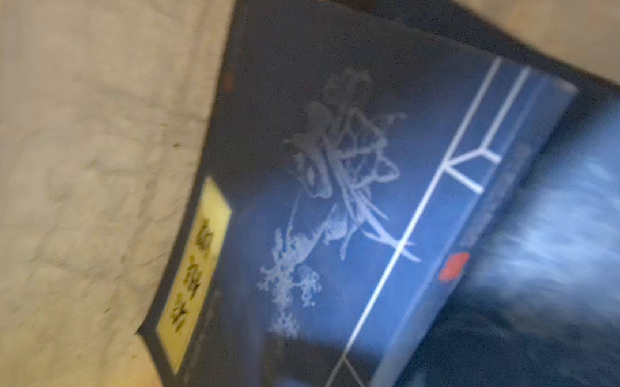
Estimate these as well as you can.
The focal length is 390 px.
depth of pixel 278,305: 131mm
pixel 196,336 vs pixel 293,150 closest: Pixel 293,150
pixel 419,102 observed depth: 99mm
distance from camera to pixel 458,94: 91mm
sensor-to-pixel 353,219 distance: 110mm
camera depth of pixel 495,165: 83mm
